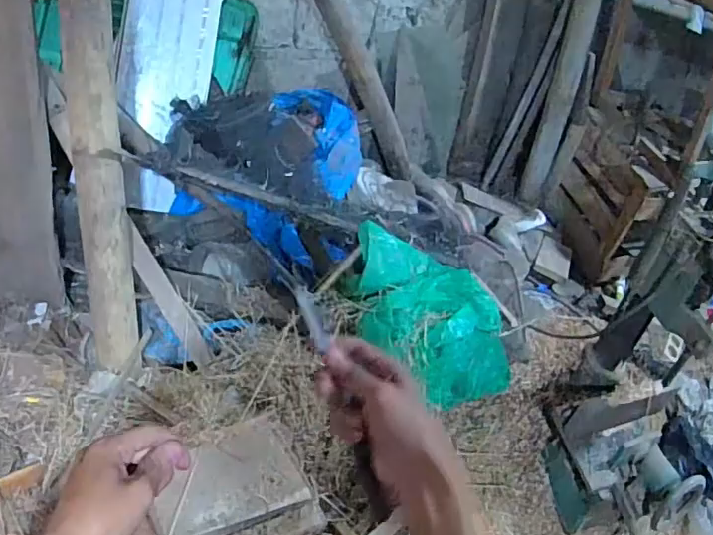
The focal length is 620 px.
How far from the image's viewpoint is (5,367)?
40.00 inches

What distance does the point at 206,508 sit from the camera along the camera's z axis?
2.335 ft

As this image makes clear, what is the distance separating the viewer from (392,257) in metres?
1.13

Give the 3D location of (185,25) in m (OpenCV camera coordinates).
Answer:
(-0.344, -0.543, 1.253)

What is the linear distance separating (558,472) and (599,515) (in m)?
0.13

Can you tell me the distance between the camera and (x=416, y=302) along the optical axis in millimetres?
1140

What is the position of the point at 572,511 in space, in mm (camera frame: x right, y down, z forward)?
(422, 412, 1011)

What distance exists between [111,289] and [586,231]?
137.5cm

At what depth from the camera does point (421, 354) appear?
3.565ft

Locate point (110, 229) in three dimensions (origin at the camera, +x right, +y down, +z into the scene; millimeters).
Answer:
(-393, -66, 935)

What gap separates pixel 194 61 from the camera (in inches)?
50.60

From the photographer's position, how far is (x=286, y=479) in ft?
2.53

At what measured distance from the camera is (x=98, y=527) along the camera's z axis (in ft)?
1.07

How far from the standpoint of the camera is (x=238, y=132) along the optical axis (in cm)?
117.9
